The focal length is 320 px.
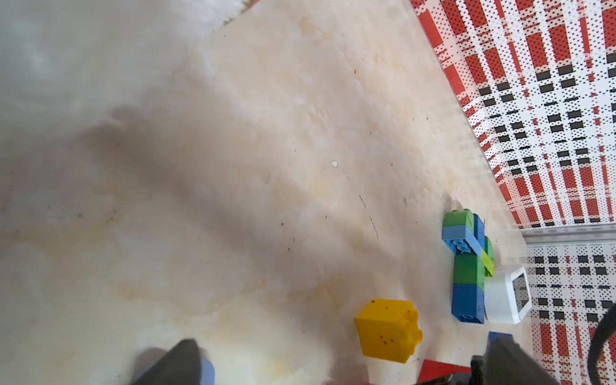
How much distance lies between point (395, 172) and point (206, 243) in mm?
237

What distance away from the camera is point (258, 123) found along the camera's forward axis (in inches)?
8.78

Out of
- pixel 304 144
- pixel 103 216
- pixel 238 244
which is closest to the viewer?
pixel 103 216

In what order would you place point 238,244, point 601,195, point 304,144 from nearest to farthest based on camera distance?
point 238,244 < point 304,144 < point 601,195

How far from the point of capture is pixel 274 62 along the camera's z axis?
241 millimetres

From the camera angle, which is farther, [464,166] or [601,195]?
[601,195]

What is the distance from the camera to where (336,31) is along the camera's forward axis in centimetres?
30.7

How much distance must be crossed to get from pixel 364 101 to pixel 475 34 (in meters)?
0.355

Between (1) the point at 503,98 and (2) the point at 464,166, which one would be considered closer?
(2) the point at 464,166

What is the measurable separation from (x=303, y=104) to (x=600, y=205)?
88.3 cm

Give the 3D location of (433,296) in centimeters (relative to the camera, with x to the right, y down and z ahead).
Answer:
(15.3, 11.7, 38.7)

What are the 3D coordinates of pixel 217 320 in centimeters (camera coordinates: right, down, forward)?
(-4.8, 6.4, 18.6)

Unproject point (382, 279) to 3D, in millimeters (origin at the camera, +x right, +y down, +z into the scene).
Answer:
(74, 78, 311)

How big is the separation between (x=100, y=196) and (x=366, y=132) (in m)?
0.233

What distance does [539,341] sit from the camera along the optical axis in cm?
78.1

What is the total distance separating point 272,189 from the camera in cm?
22.5

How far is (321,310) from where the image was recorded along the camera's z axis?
245 mm

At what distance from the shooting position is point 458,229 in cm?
41.8

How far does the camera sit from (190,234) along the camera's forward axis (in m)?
0.180

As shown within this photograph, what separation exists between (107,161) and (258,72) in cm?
11.1

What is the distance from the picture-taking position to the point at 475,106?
651mm

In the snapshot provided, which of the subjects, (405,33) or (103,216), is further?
(405,33)

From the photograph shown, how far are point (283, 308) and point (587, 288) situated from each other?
924 millimetres
